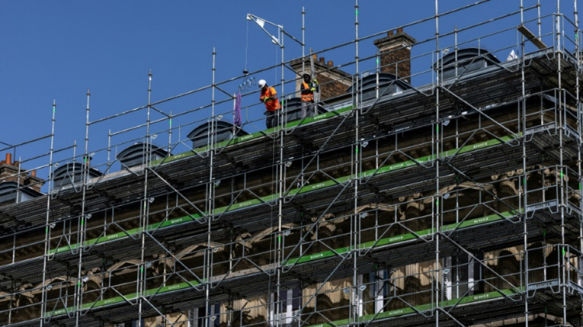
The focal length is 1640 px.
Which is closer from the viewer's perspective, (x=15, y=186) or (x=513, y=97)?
(x=513, y=97)

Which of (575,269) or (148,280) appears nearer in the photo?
(575,269)

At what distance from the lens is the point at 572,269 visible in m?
44.6

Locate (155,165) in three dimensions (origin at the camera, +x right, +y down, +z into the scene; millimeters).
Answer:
(-4351, 79, 52500)

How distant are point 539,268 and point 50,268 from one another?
738 inches

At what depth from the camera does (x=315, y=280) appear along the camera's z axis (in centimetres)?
4819

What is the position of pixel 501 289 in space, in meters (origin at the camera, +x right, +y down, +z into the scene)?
(5.77, 3.46, 45.16)

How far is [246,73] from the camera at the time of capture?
5238cm

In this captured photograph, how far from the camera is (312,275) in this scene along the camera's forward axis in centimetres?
4800

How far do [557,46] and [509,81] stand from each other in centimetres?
171

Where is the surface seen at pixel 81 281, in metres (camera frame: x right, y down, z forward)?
(-6.76, 3.82, 52.94)

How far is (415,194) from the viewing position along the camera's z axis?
157 ft

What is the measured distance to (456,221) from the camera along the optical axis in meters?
45.8

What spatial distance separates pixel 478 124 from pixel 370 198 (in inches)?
151

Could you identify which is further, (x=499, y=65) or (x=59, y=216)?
(x=59, y=216)

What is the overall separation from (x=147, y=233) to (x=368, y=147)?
298 inches

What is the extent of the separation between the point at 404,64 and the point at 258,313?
11.2 metres

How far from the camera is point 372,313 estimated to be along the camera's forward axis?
47188mm

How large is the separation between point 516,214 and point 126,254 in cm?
1499

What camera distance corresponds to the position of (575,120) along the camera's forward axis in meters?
46.8

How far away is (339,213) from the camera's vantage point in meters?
49.3
